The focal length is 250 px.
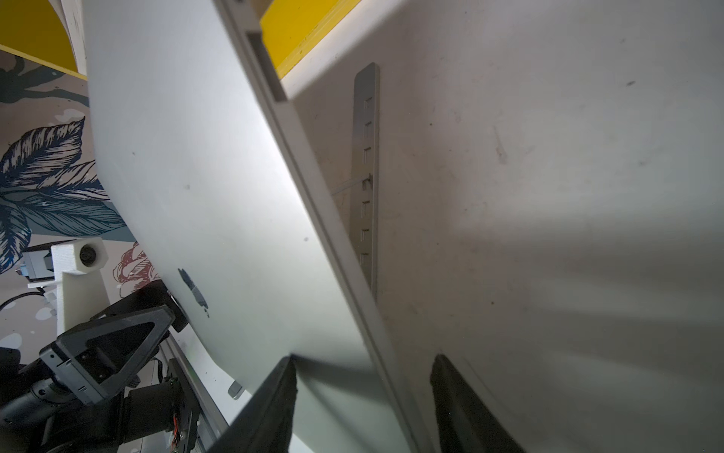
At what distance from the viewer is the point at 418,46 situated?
0.509 feet

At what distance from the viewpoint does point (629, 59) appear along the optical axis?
8.7cm

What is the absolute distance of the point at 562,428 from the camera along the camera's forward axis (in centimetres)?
8.9

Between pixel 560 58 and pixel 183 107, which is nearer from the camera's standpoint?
pixel 183 107

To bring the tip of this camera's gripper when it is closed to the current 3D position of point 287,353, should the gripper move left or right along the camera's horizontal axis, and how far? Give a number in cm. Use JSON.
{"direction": "left", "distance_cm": 3.0}

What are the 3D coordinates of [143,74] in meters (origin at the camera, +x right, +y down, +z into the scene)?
(-0.063, -0.040, 0.072)

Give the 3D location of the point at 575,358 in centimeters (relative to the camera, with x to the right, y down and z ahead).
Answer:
(7.4, 4.4, 8.8)

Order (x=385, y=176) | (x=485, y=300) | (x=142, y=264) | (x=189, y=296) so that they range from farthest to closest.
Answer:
(x=142, y=264), (x=189, y=296), (x=385, y=176), (x=485, y=300)

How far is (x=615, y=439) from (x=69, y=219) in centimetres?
87.0

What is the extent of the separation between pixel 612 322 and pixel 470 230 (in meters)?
0.06

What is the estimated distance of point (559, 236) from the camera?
0.10 metres

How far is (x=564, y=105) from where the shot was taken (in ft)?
0.32

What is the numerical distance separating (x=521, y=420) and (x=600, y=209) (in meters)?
0.08

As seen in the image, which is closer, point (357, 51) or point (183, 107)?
point (183, 107)

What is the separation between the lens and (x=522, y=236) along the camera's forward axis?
0.341 ft

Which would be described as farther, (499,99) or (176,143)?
(499,99)

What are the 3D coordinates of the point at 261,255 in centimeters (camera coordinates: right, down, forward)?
(-2.9, 0.8, 7.4)

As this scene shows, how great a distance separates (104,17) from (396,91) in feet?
0.44

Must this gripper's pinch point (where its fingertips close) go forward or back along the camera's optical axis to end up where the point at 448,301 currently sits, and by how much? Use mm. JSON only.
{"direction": "forward", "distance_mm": 27}

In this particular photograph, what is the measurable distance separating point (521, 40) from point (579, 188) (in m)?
0.07

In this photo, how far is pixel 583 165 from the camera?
0.303 feet

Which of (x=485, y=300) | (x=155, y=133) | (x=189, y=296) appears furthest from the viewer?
(x=189, y=296)

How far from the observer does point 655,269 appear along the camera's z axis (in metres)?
0.08

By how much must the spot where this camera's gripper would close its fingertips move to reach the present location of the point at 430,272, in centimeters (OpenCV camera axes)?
(3.4, -2.7, 3.6)

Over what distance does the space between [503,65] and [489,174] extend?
0.05 m

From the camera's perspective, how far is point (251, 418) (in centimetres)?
6.5

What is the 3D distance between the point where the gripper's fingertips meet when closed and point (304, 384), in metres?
0.03
